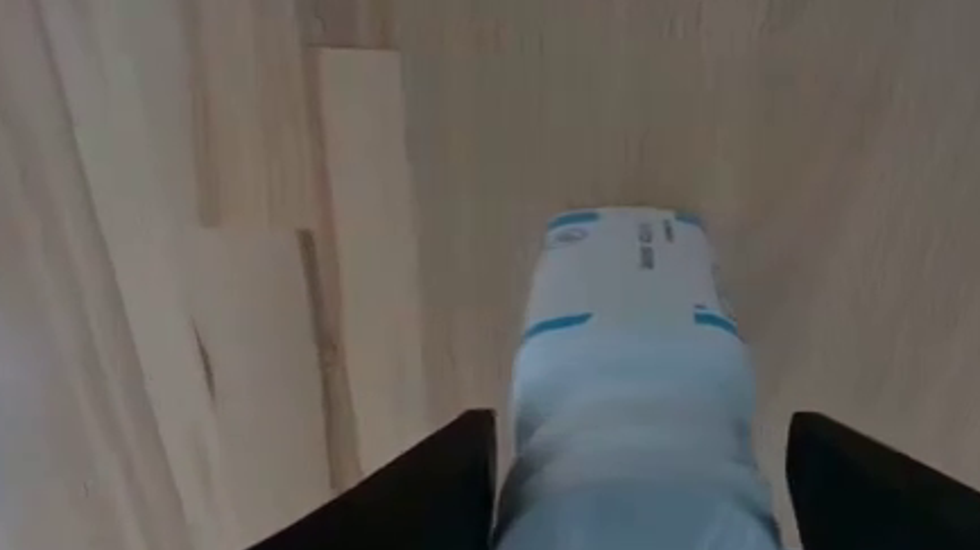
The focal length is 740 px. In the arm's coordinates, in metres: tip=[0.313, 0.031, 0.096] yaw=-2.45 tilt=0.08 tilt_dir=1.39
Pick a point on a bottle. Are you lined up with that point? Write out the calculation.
Bottle: at (630, 465)
Spot straight below the gripper: (656, 451)
Offset right in the picture ≈ -0.004 m
Offset up in the picture ≈ 0.009 m
Picture right, in the arm's axes = (cos(yaw), sin(yaw)) = (cos(-2.45), sin(-2.45)) = (-0.770, -0.638)
Picture up, in the arm's axes = (-sin(yaw), cos(yaw)) = (0.638, -0.770)
Move = offset right · picture right + offset up · picture up = -0.004 · (-0.770, -0.638) + 0.009 · (0.638, -0.770) = (0.009, -0.004) m
Goal = tip + move = (0.313, 0.031) + (0.009, -0.004) = (0.322, 0.027) m
Length of the move = √(0.009² + (-0.004)²) = 0.010 m
Lined up (within 0.02 m)? 0.010 < 0.02, so yes
